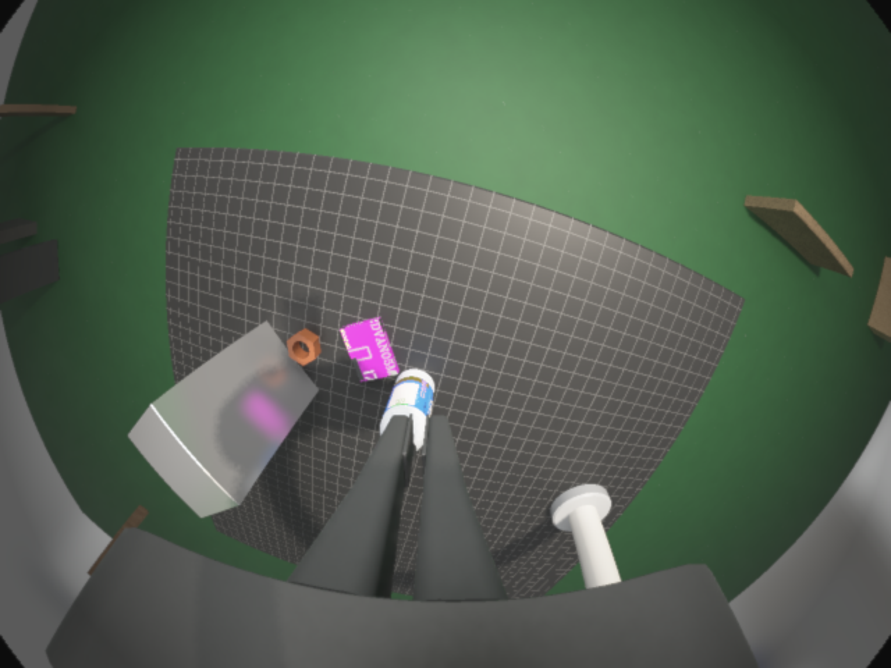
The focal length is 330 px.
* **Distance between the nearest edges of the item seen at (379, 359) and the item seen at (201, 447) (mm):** 60
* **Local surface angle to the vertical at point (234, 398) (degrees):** 0
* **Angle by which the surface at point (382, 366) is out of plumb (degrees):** 90
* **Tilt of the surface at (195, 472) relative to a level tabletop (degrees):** 1
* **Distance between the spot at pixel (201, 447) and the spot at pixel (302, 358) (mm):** 158
